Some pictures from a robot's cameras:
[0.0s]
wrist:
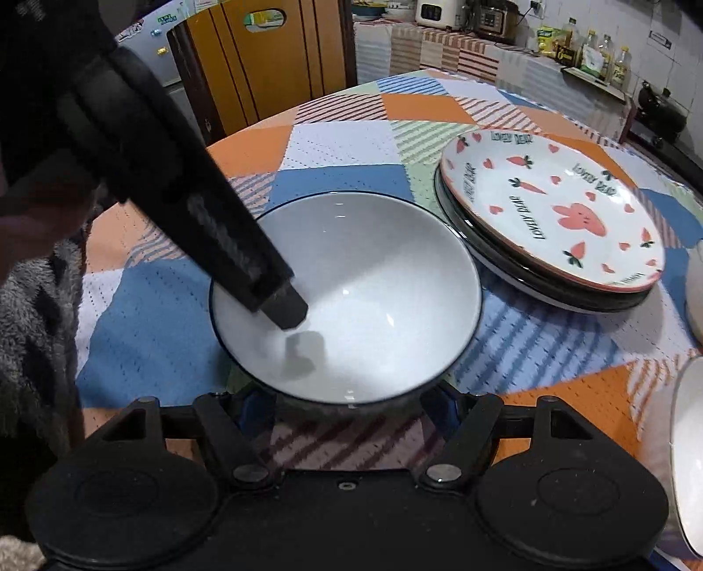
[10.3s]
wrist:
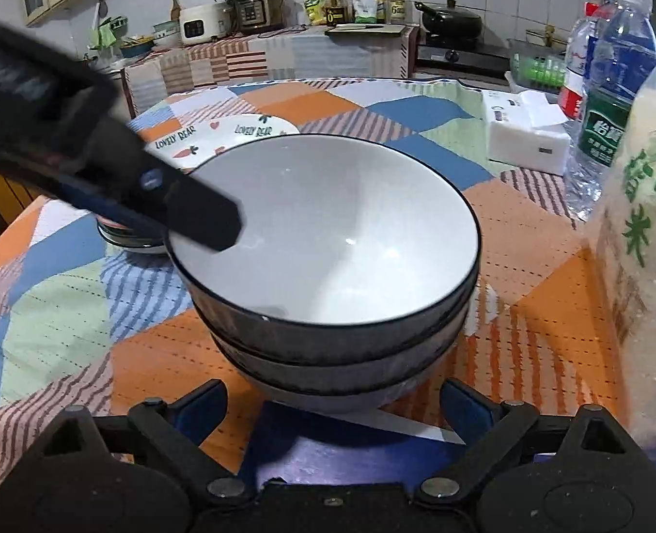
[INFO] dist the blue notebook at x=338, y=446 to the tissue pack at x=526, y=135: 34.5 cm
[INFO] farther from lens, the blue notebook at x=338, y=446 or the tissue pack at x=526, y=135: The tissue pack
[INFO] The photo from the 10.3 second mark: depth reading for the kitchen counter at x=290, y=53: 124.9 cm
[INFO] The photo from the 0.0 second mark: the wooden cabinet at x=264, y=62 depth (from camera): 50.8 cm
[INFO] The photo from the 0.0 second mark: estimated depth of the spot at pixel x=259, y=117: 57.6 cm
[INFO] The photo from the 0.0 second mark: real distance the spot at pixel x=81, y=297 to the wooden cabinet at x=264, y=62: 56.7 cm
